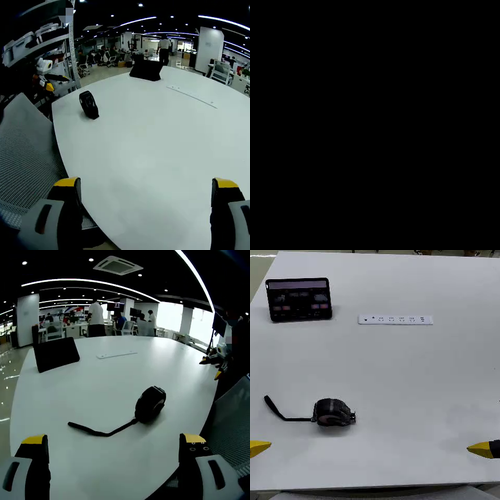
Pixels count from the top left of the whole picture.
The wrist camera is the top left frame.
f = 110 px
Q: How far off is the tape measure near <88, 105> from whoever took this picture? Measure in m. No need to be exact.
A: 0.37
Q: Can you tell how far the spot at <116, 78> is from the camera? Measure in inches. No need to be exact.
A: 30
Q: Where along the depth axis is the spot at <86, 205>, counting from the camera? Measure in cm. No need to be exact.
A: 17
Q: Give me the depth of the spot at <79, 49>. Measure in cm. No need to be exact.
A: 428
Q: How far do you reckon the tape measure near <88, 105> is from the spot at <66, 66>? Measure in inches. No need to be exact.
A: 61
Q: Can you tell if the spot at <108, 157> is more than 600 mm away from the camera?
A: No
